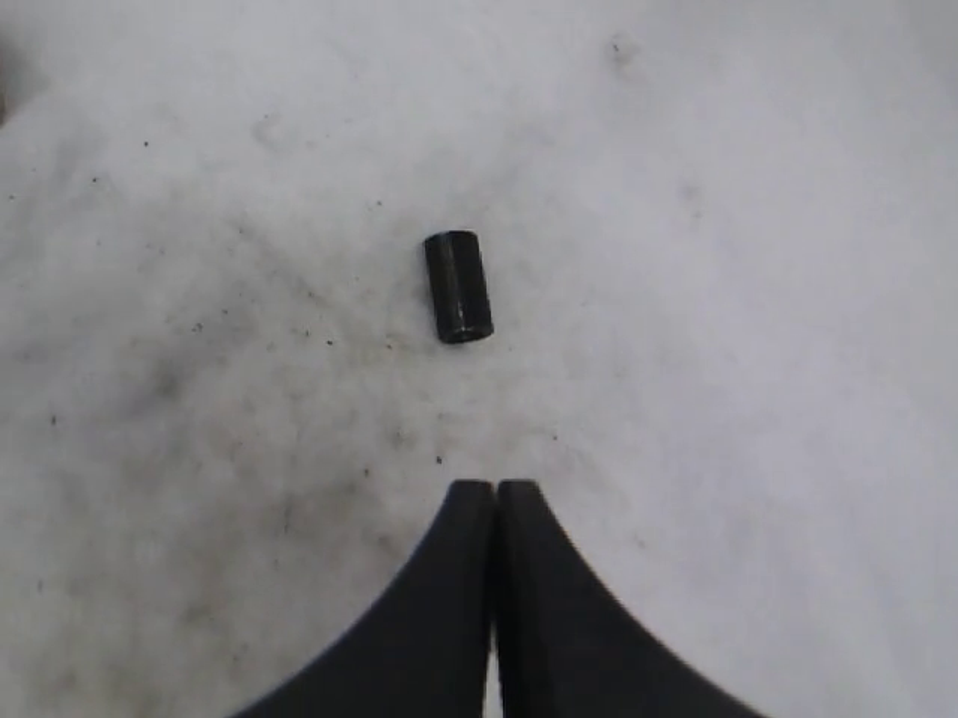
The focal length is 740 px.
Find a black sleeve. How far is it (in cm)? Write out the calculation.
Position in the image: (458, 284)
Endpoints: (449, 230), (467, 341)
Span in pixels = sqrt((467 - 449)^2 + (341 - 230)^2) = 112 px
True span: about 3.5 cm
Depth = focal length * true span / span in pixels = 740 * 3.5 / 112 = 23.1 cm
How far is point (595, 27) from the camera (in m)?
0.295
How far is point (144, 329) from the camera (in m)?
0.197
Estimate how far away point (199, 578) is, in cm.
18.7
